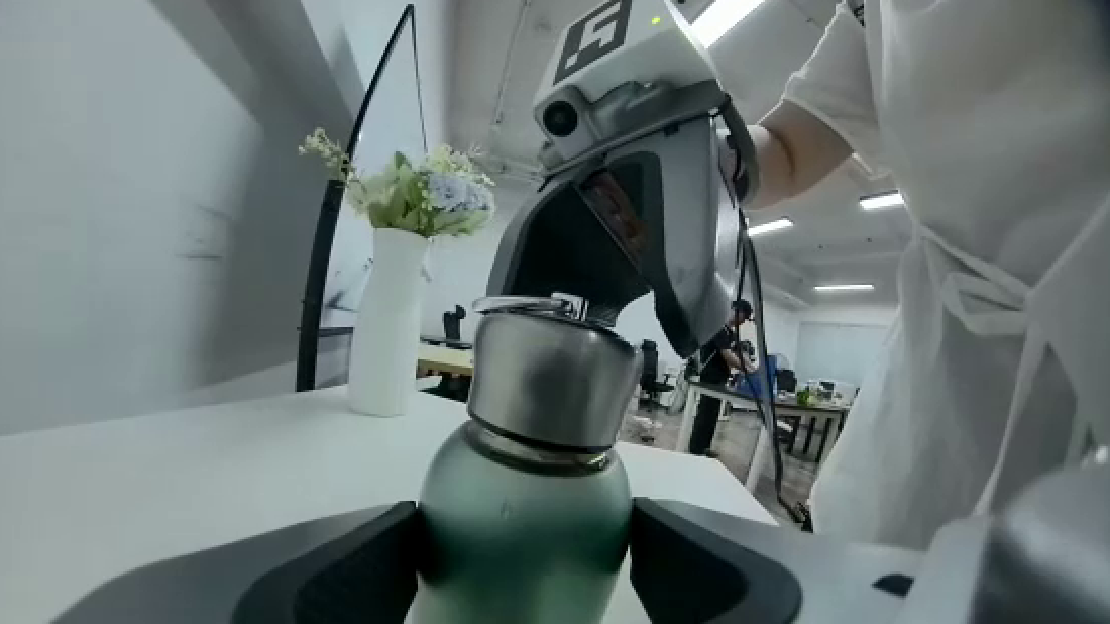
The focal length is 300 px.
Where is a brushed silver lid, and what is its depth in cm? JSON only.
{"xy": [543, 376], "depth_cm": 8.8}
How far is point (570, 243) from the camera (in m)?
0.161
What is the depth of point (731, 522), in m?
0.074
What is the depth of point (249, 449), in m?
0.208
